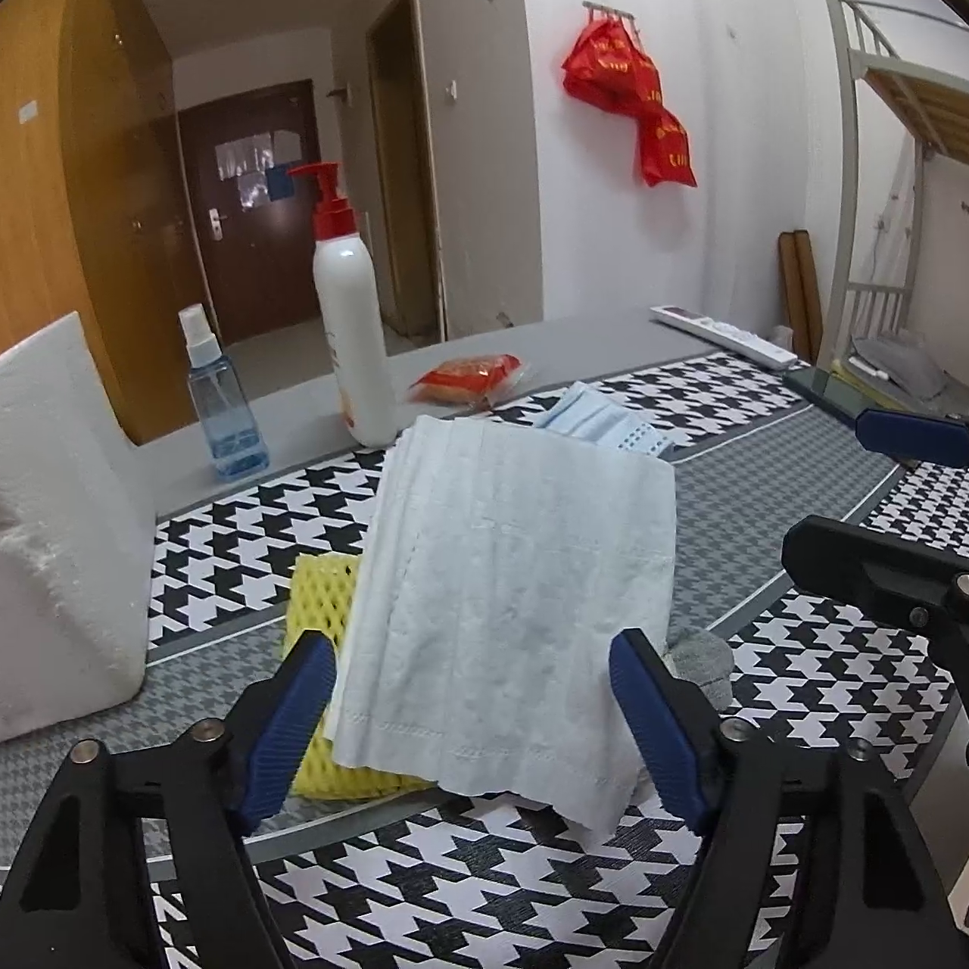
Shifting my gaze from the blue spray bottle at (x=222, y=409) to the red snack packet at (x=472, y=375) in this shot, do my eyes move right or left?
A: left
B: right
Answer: B
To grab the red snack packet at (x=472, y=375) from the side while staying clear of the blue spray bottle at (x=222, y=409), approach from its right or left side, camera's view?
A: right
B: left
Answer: A
